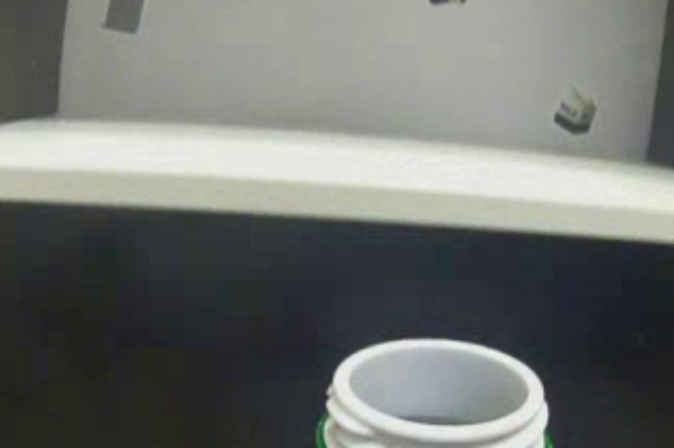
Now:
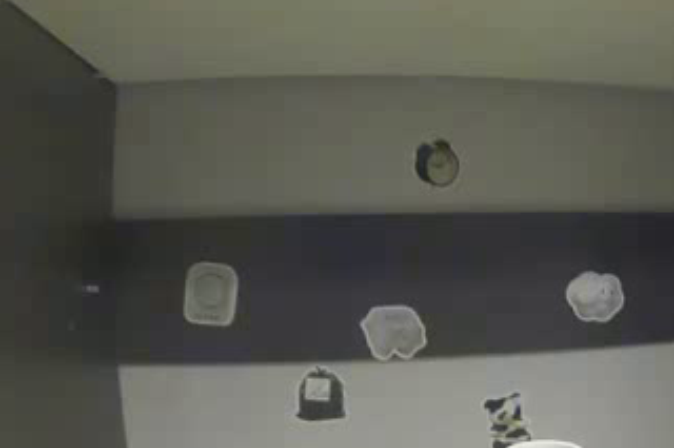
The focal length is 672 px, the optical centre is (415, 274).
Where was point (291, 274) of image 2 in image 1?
out of view
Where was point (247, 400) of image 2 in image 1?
out of view
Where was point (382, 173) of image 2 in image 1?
out of view
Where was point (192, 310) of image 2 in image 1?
out of view
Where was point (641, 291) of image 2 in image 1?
out of view
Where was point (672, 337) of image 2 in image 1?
out of view
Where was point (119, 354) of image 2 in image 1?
out of view
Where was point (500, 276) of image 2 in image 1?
out of view
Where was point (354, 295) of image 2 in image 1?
out of view
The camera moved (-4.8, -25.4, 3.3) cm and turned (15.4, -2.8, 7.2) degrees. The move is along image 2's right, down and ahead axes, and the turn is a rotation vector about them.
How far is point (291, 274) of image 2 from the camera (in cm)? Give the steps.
Match in image 1: out of view, so can't triangulate
Depth by eye ≈ 47.3 cm
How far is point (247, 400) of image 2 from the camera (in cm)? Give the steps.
Match in image 1: out of view, so can't triangulate
Depth by eye ≈ 46.6 cm
